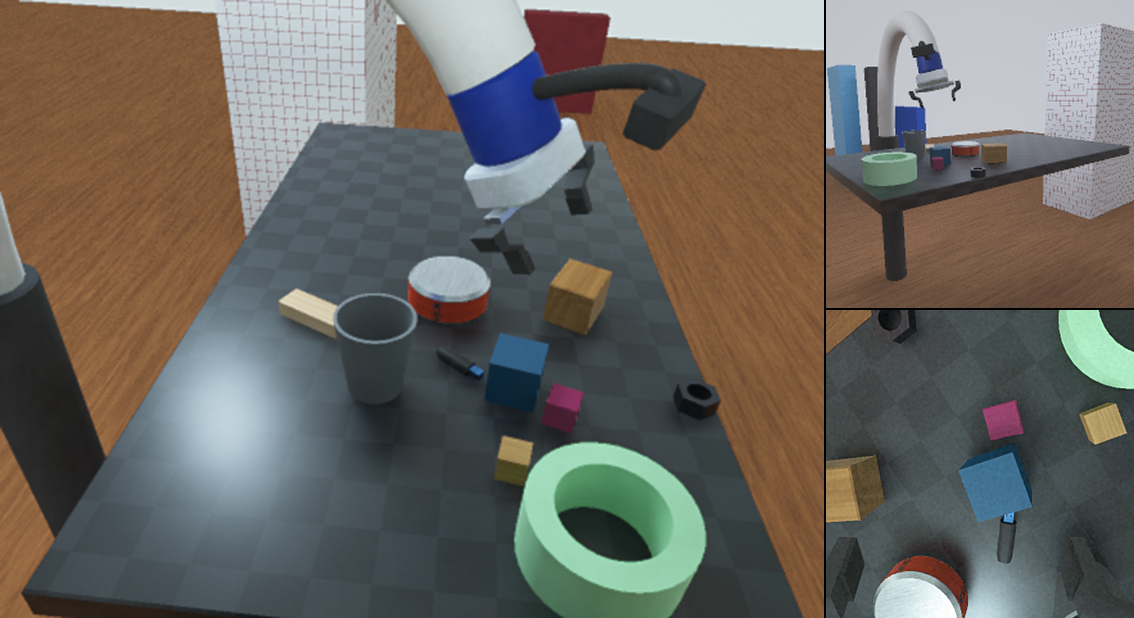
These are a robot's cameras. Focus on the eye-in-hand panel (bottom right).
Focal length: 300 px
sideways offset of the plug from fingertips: Right 0.036 m.
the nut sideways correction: Left 0.067 m.
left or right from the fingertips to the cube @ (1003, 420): Right.
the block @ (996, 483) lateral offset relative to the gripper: Right 0.025 m.
